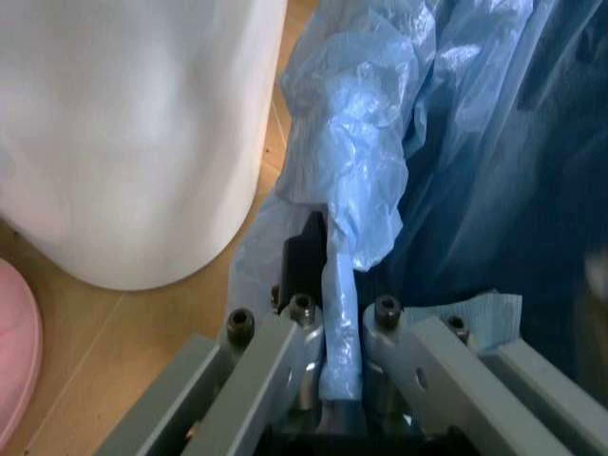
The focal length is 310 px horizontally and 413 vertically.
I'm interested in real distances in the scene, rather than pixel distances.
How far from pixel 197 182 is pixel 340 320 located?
8.94 inches

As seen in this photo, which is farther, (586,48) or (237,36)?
(237,36)

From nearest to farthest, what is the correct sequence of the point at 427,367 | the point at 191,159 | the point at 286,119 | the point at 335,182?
the point at 427,367
the point at 335,182
the point at 191,159
the point at 286,119

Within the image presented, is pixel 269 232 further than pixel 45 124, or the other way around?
pixel 45 124

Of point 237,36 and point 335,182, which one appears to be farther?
point 237,36

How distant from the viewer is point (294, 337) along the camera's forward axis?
83mm

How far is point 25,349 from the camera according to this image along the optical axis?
0.352m

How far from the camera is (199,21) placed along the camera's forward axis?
0.180 metres

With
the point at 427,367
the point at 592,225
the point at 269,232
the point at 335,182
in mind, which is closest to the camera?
the point at 427,367

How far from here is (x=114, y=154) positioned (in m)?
0.219

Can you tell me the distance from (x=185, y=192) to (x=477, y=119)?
238mm

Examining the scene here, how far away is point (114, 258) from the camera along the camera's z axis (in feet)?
1.104

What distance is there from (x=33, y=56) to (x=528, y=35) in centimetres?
25.0

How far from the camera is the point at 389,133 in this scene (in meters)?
0.124

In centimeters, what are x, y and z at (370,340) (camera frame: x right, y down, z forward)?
(2.1, 2.6, 9.4)

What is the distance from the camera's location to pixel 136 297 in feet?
1.349

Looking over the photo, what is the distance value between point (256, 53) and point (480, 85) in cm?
15.8

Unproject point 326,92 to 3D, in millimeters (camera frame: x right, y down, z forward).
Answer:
(9, -39, 117)

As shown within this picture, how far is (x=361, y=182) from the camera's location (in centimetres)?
11.6

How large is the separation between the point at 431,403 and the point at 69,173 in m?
0.257

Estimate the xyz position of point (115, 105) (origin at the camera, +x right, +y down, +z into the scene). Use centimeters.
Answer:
(-11.6, -5.7, 19.0)

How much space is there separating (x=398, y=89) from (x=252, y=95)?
0.171 metres

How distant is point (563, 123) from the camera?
172 mm
